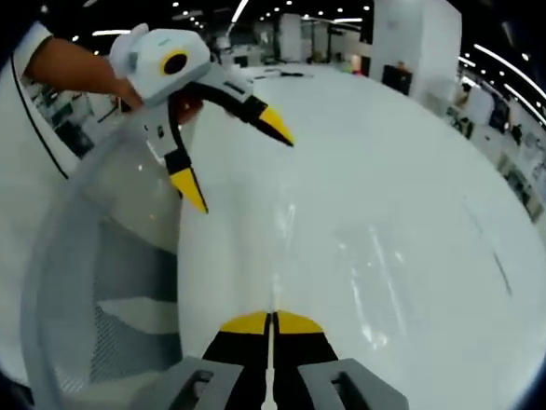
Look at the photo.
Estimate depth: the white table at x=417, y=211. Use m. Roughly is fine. ~0.28 meters.
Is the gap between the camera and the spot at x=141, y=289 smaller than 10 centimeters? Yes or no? No.
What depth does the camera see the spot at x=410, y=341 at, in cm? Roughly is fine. ~15 centimeters.
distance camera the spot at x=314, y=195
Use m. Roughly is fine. ~0.31 meters.
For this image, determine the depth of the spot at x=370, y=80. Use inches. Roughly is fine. ~42 inches.
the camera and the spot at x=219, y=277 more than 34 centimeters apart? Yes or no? No.
